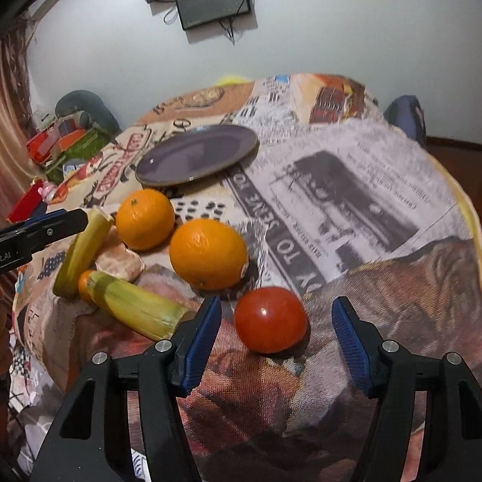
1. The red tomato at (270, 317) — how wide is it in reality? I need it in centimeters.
Around 4.5 cm across.
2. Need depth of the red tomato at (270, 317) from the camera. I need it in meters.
0.130 m or so.
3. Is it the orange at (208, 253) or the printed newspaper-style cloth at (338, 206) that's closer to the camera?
The orange is nearer.
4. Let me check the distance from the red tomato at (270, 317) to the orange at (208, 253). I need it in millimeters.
60 mm
